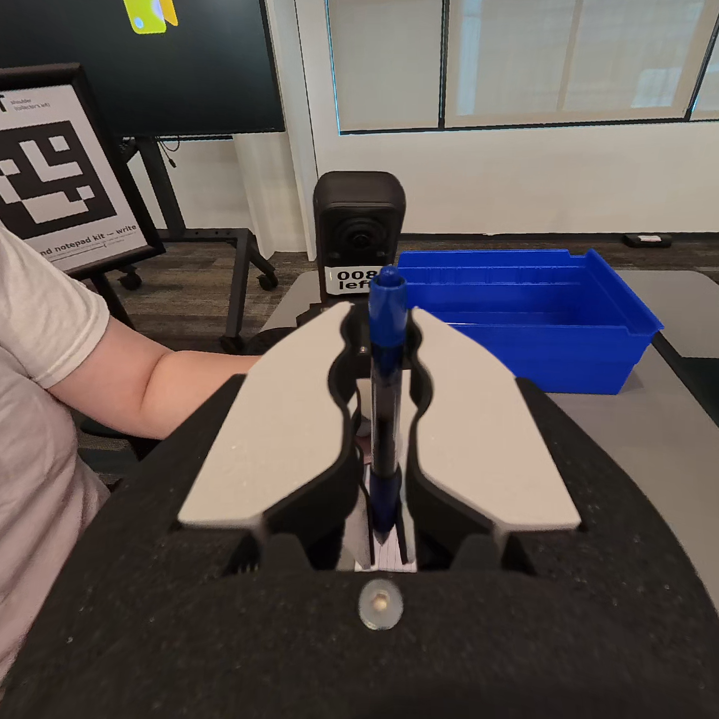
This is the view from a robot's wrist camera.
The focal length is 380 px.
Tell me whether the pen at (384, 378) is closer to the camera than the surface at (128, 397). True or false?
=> True
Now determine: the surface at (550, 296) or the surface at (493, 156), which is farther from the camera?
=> It's the surface at (493, 156).
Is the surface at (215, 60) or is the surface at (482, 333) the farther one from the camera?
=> My answer is the surface at (215, 60).
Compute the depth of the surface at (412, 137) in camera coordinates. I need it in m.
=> The depth is 2.482 m.
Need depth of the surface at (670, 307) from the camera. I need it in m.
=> Roughly 0.563 m.
